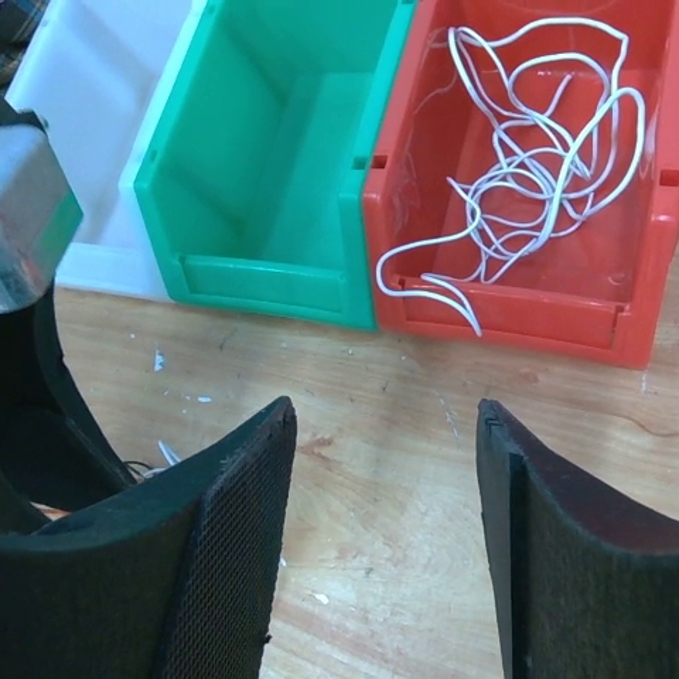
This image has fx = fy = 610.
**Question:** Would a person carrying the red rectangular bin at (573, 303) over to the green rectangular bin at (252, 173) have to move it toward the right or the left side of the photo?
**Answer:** left

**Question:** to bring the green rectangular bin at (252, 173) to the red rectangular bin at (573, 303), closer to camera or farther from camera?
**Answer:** closer

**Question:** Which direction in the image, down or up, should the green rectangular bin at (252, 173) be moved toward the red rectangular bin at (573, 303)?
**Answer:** down

